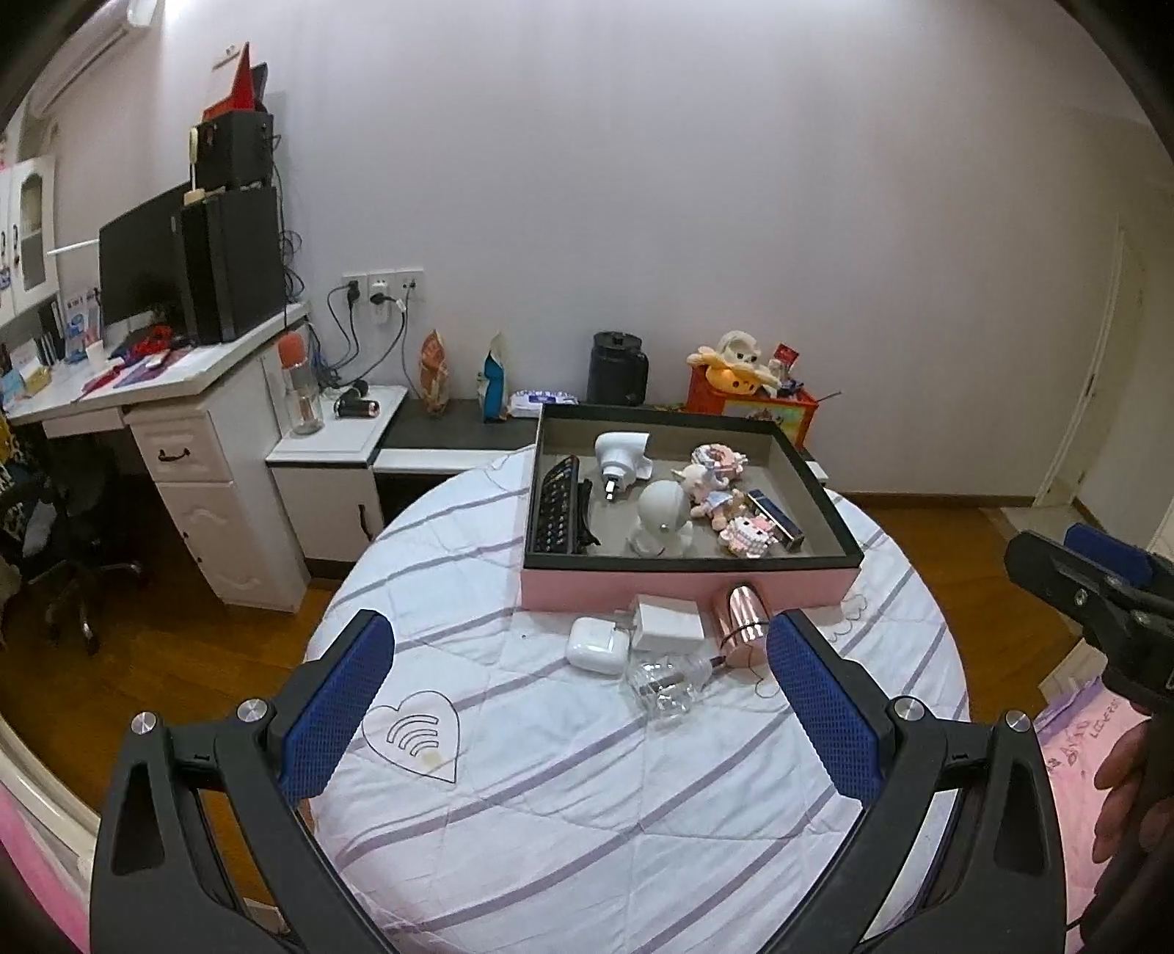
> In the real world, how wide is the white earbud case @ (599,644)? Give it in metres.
0.04 m
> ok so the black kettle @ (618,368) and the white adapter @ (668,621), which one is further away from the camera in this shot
The black kettle
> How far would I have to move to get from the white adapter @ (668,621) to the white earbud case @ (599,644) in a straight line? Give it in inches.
2 in
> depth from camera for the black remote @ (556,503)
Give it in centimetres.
40 cm
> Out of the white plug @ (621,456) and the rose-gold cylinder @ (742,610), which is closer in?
The rose-gold cylinder
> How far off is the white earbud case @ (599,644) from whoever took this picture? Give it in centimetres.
29 cm
